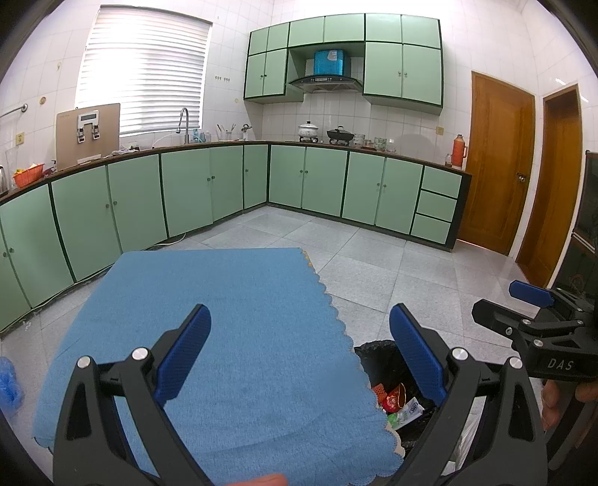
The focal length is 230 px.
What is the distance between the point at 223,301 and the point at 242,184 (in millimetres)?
1948

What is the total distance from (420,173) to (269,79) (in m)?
1.947

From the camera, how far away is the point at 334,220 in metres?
2.335

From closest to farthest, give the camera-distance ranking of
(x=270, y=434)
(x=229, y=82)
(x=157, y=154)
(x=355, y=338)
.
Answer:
(x=270, y=434) → (x=355, y=338) → (x=157, y=154) → (x=229, y=82)

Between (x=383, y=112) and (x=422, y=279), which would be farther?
(x=383, y=112)

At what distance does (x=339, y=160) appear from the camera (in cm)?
207.2

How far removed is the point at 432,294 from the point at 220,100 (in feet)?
8.989

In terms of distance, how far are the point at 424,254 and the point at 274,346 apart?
1.836m

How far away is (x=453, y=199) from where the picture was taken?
168.4cm

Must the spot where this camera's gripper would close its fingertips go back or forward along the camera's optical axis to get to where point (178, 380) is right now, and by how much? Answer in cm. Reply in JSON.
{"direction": "back", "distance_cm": 5.9}

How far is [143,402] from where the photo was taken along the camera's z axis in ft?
0.149

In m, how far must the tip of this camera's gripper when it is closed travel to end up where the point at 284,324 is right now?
0.256

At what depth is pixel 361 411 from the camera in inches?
8.92

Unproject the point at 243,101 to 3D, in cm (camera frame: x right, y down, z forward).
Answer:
(-72.0, -180.1, 240.4)

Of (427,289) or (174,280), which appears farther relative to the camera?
(427,289)

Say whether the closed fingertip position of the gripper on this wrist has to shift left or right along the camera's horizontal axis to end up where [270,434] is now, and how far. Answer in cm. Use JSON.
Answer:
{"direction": "left", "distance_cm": 3.5}

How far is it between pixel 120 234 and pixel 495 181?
342.5 cm

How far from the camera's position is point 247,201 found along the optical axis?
231.8 centimetres

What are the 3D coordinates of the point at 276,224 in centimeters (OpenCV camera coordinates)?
(-23.6, -20.9, 214.2)

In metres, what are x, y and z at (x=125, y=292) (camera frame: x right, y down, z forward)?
(-0.378, 0.099, 0.383)

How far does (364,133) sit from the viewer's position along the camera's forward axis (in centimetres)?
231.5

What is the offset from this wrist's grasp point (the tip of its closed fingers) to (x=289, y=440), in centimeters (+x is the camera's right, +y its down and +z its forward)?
(-1.3, 18.2, 6.0)

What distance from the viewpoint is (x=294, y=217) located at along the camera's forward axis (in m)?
2.369

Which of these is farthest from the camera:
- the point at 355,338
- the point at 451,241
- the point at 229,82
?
the point at 229,82

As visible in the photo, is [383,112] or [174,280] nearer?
[174,280]

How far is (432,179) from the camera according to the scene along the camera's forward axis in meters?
1.720

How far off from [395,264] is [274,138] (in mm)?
2268
